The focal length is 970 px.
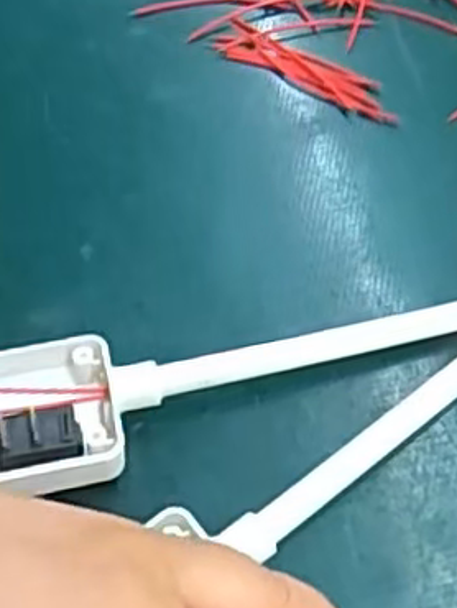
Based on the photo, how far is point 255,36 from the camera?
315 millimetres

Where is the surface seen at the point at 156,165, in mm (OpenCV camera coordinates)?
(-22, -42, 292)

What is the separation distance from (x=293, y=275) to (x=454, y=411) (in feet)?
0.191

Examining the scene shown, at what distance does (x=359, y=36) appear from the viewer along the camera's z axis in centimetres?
31.7

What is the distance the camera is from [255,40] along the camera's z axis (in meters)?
0.314

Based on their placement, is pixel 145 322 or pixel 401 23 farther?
pixel 401 23

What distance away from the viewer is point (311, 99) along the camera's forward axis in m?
0.306

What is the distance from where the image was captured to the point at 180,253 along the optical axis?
281 mm

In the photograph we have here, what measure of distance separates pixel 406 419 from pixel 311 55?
0.424 feet

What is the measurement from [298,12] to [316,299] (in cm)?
10.6

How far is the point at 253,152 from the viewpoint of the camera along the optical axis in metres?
0.296

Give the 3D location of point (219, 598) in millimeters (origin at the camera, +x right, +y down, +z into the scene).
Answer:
(-1, 54, 188)

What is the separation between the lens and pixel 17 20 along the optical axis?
318 millimetres

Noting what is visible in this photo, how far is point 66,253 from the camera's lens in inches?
11.06

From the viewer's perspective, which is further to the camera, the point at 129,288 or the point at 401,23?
the point at 401,23

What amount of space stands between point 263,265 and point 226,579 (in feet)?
0.360

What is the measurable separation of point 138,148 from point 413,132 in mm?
86

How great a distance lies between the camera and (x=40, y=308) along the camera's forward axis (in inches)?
10.74

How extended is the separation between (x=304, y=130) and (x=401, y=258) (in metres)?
0.053

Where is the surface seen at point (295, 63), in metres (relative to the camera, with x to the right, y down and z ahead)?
(0.022, -0.079, 0.312)
